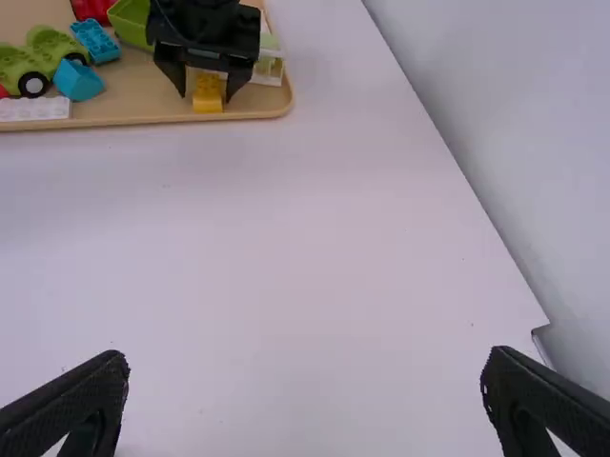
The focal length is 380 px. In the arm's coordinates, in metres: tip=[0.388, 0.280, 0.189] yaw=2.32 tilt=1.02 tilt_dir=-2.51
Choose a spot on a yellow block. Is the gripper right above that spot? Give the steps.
Yellow block: pixel (208, 92)
Where the gripper would land: (255, 432)
Gap right in the picture ≈ -0.077 m
Gap up in the picture ≈ 0.338 m
Picture right, in the arm's axes = (cos(yaw), sin(yaw)) = (cos(2.32), sin(2.32)) = (-0.681, 0.732)
Picture up, in the arm's axes = (-sin(yaw), cos(yaw)) = (-0.732, -0.681)
Move = gap right × picture right + gap up × picture up = -0.077 × (-0.681, 0.732) + 0.338 × (-0.732, -0.681) = (-0.195, -0.287) m
New position = tip + move = (0.388, 0.280) + (-0.195, -0.287) = (0.193, -0.007) m
Distance to move = √((-0.195)² + (-0.287)²) = 0.347 m
Lined up (within 0.02 m)? 0.347 ≥ 0.02, so no
